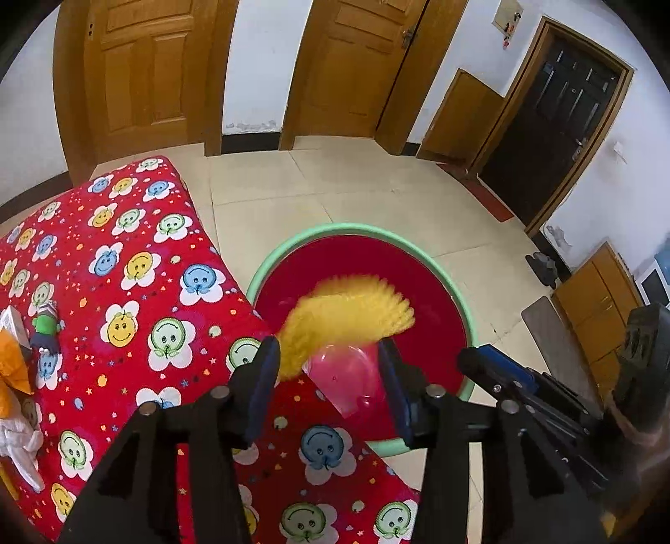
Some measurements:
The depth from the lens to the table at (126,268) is 0.166 m.
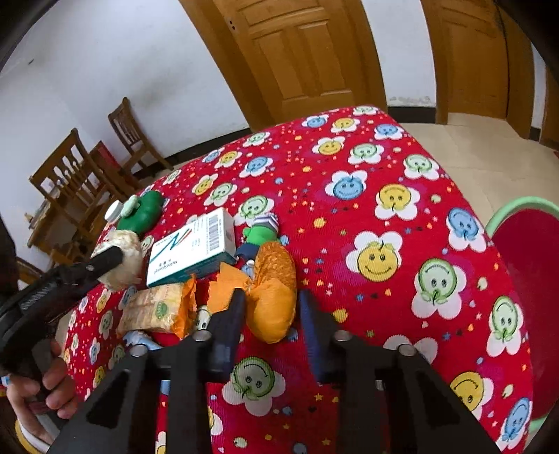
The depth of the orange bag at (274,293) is 0.111 m.
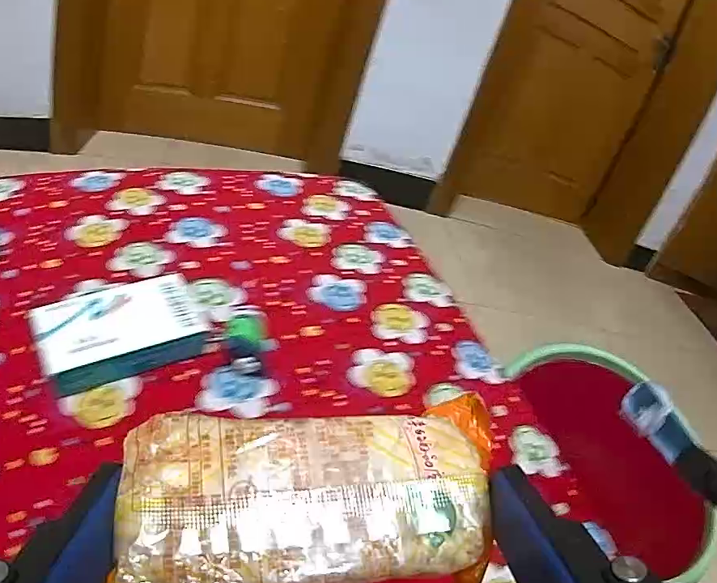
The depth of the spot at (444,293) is 0.379 m.
